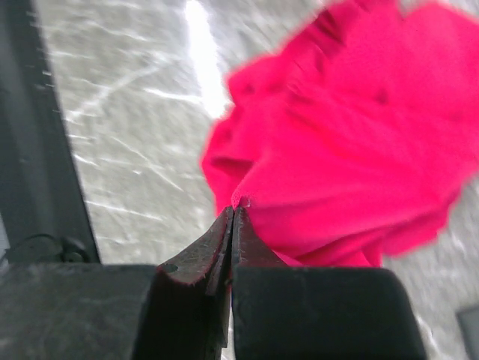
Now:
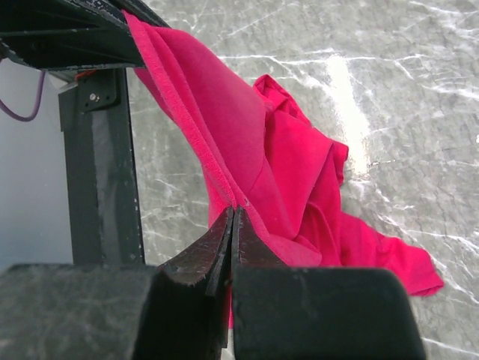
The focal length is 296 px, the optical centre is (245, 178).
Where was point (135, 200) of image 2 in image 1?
[32, 14]
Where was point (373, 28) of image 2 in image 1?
out of view
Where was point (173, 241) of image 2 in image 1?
[87, 60]
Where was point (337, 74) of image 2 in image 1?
out of view
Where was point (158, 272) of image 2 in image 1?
on the gripper
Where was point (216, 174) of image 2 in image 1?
moved
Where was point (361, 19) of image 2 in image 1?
out of view
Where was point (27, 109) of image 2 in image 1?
out of view
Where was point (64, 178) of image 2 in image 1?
out of view
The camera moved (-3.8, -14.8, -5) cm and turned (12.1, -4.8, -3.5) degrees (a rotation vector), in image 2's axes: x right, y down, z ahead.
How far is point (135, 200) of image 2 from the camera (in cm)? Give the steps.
Match in image 1: (32, 14)
Lens distortion: small
With the camera's turn undone = (32, 14) rotated by (-12.1, 4.8, 3.5) degrees = (91, 84)
Shift in y = 84 - 200 = -116 px
Pixels from centre = 84 - 178 = -94 px
Depth = (focal length * move down - pixels from centre * move ahead) / shift = (296 * (-14.8) - (-94) * (-5)) / (-116) = (-4380.8 - 470) / (-116) = -4850.8 / (-116) = 41.8 cm
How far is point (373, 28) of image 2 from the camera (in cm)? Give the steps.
Match in image 1: out of view, so can't triangulate
Depth ~ 34.4 cm
